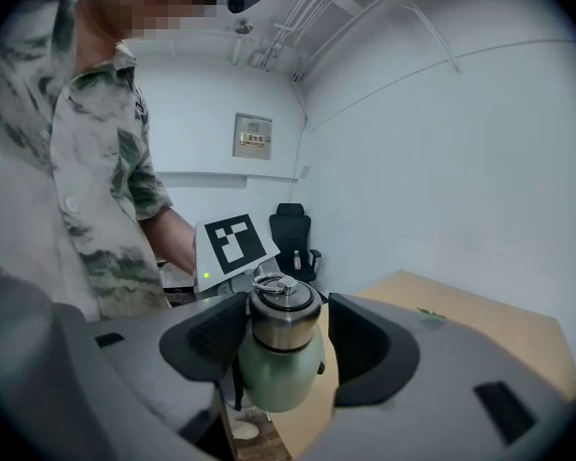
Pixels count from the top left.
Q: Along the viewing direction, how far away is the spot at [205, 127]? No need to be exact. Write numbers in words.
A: one hundred fifty-seven centimetres
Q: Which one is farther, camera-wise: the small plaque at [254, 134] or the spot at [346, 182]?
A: the small plaque at [254, 134]
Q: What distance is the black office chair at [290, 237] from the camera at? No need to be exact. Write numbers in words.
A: two hundred thirteen centimetres
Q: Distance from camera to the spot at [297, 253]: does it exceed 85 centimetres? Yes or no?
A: yes
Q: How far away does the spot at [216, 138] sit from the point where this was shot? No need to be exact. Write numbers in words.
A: one hundred sixty-six centimetres
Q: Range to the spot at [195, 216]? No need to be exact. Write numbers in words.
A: one hundred eighty-five centimetres
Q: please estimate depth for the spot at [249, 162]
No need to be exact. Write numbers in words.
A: one hundred ninety centimetres
